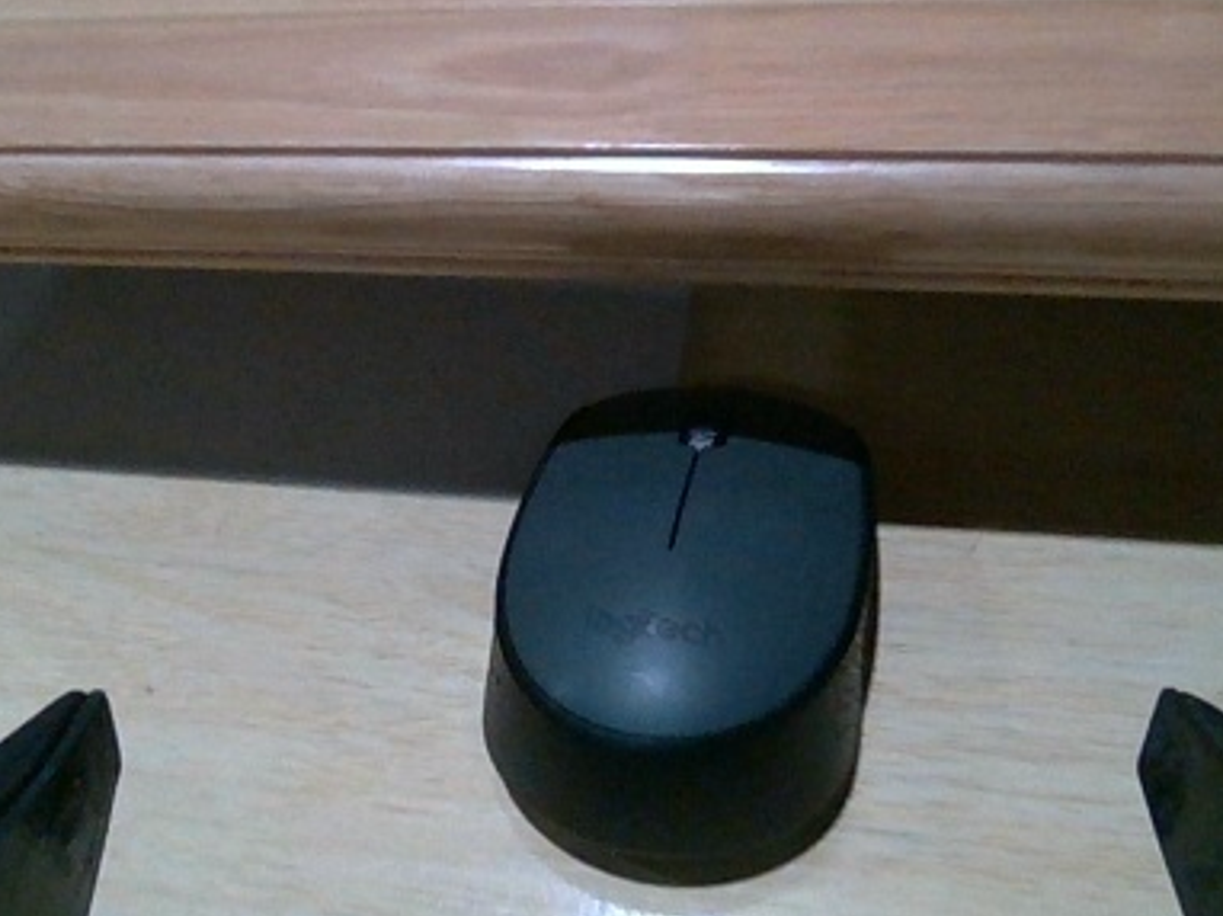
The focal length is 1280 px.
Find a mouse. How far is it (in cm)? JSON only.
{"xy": [683, 619], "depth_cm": 19.1}
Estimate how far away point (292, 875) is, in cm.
20.5
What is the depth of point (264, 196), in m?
0.20
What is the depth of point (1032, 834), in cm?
19.1
